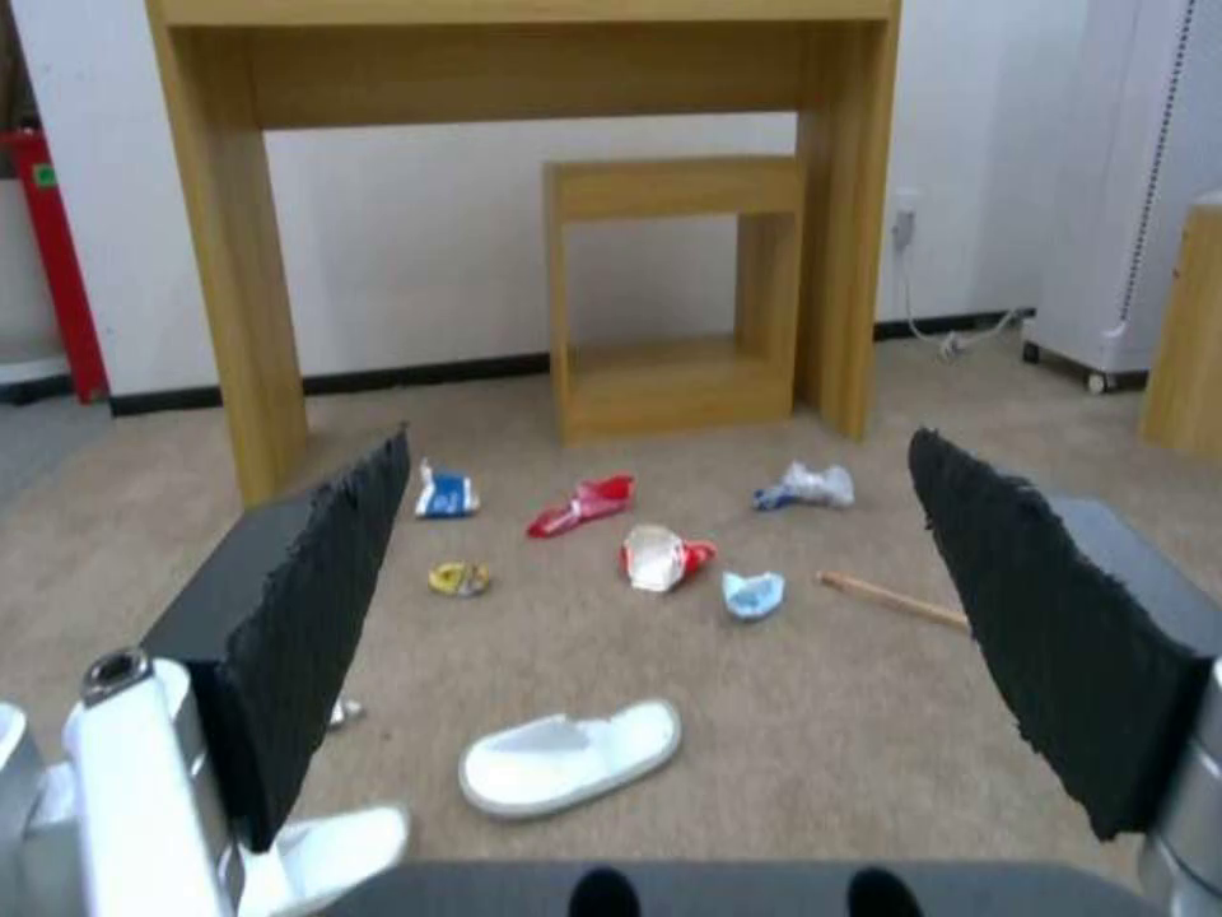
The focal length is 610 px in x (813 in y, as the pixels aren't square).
- How long is the white slipper at (536, 768) from one end to the other?
(A) 258 mm (B) 419 mm (C) 159 mm (D) 98 mm
- A
